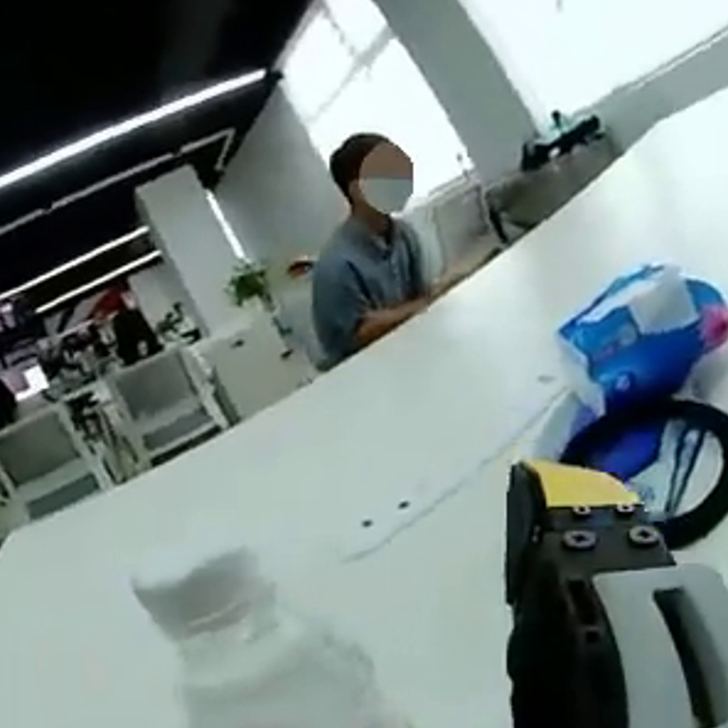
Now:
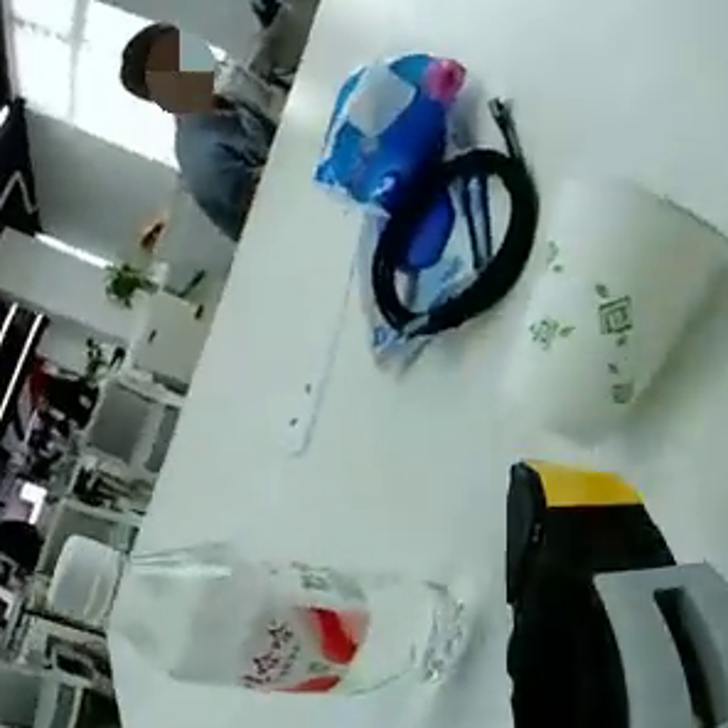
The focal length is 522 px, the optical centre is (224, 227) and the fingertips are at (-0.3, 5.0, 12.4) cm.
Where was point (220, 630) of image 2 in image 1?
out of view
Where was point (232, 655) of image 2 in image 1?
out of view
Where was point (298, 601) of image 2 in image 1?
out of view
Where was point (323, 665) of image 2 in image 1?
out of view
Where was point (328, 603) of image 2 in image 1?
out of view
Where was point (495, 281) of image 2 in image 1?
[681, 531]
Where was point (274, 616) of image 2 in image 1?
out of view
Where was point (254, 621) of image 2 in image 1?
out of view
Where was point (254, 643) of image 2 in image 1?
out of view
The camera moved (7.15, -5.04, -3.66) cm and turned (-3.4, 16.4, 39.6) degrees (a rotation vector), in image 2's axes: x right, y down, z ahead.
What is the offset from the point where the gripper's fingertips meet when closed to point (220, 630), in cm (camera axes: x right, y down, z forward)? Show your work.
Match in image 1: out of view, so can't triangulate
Depth by eye ≈ 13.9 cm
Right of the camera ≈ -0.1 cm
Down from the camera ≈ 13.8 cm
From the fingertips = (right, down, depth) - fingertips = (-0.1, 13.8, 13.9) - (-0.3, 5.0, 12.4) = (0.2, 8.8, 1.5) cm
Is that point where the fingertips would close? no
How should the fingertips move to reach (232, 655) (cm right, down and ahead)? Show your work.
Match in image 1: out of view, so can't triangulate
Depth by eye ≈ 13.4 cm
Right of the camera ≈ 0.3 cm
Down from the camera ≈ 14.7 cm
From the fingertips = (right, down, depth) - fingertips = (0.3, 14.7, 13.4) - (-0.3, 5.0, 12.4) = (0.6, 9.7, 1.0) cm
Is that point where the fingertips would close? no
